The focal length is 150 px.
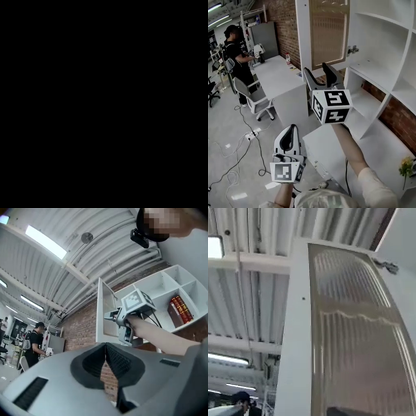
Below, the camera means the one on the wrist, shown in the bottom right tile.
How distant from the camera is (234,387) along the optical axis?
331.8 cm

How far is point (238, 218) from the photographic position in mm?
1232

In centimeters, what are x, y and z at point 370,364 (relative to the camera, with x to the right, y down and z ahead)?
(9.5, 7.9, 22.2)

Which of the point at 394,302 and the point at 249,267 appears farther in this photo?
the point at 249,267

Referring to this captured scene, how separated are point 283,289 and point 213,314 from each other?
1424 mm

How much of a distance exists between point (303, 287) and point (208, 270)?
1912mm

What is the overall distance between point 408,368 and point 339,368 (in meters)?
0.137

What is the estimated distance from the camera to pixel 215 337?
2737 mm

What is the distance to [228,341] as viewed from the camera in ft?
9.125

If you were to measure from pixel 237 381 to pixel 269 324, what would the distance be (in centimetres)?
236.5

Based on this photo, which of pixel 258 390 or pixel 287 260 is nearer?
pixel 287 260

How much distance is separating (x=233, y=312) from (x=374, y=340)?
2.437 m

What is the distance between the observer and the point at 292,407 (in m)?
0.150

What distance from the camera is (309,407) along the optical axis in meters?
0.155

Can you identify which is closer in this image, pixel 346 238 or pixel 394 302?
pixel 394 302

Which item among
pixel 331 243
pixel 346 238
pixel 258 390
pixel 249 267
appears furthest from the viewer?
pixel 258 390

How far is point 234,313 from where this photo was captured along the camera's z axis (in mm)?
2253

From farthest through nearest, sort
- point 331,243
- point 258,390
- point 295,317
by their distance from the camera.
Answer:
point 258,390 > point 331,243 > point 295,317

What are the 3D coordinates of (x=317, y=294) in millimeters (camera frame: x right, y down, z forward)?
(11, -34, 297)

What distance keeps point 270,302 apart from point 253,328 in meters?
0.784

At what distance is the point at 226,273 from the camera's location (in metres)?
1.686

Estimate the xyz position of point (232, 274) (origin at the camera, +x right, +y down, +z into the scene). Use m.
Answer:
(-0.989, -0.513, 1.711)

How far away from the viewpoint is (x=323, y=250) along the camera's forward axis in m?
0.449
